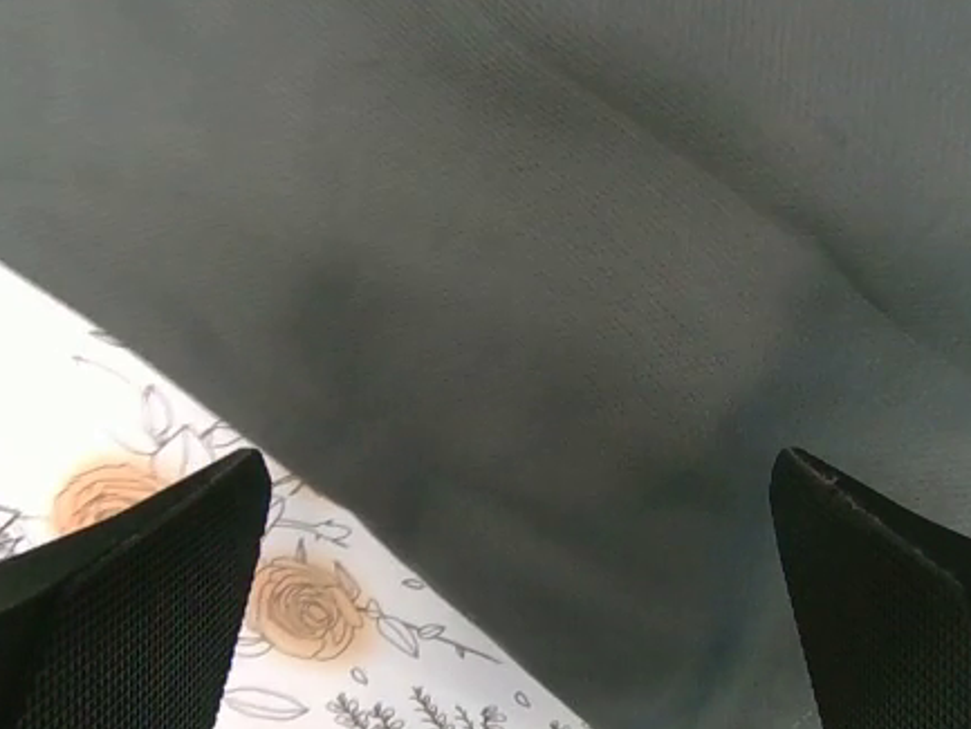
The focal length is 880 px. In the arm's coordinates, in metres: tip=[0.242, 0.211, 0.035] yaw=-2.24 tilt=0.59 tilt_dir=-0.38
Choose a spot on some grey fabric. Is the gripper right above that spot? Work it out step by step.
Grey fabric: pixel (552, 167)
Going straight down, the gripper lands at: (539, 423)
Error right in the image: about 0.003 m
Error up in the image: about 0.048 m
Image right, in the arm's axes = (cos(yaw), sin(yaw)) = (cos(-2.24), sin(-2.24)) = (-0.620, -0.784)
Image up, in the arm's axes = (-sin(yaw), cos(yaw)) = (0.784, -0.620)
Move = error right * image right + error up * image up = 0.003 * (-0.620, -0.784) + 0.048 * (0.784, -0.620) = (0.036, -0.032) m
Goal = tip + move = (0.242, 0.211) + (0.036, -0.032) = (0.278, 0.179) m
Distance to move = sqrt(0.036^2 + (-0.032)^2) = 0.048 m
Lined up (within 0.02 m)? 0.048 >= 0.02, so no
